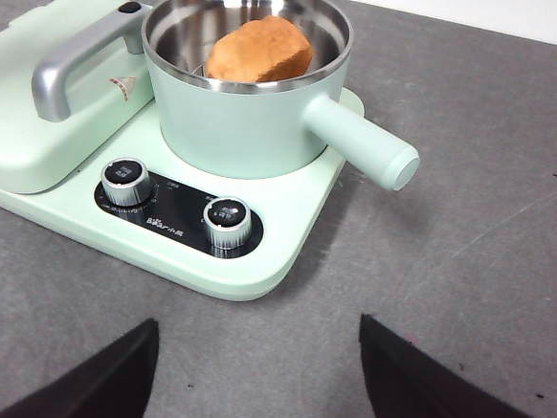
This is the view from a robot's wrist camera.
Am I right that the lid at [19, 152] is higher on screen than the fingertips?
Yes.
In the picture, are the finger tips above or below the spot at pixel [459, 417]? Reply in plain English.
The finger tips appear above the spot at pixel [459, 417] in the picture.
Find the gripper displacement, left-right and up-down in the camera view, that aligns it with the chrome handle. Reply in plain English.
The lateral and vertical move bringing the gripper in line with the chrome handle is 11.2 centimeters to the left and 10.0 centimeters up.
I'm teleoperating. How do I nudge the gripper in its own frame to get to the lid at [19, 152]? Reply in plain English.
The hand-frame displacement from the fingertips to the lid at [19, 152] is 17.1 centimeters to the left, 1.0 centimeters up and 20.6 centimeters forward.
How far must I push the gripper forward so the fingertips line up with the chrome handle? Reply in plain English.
In the pointing direction, the distance still to close between the jaws and the chrome handle is 28.7 centimeters.
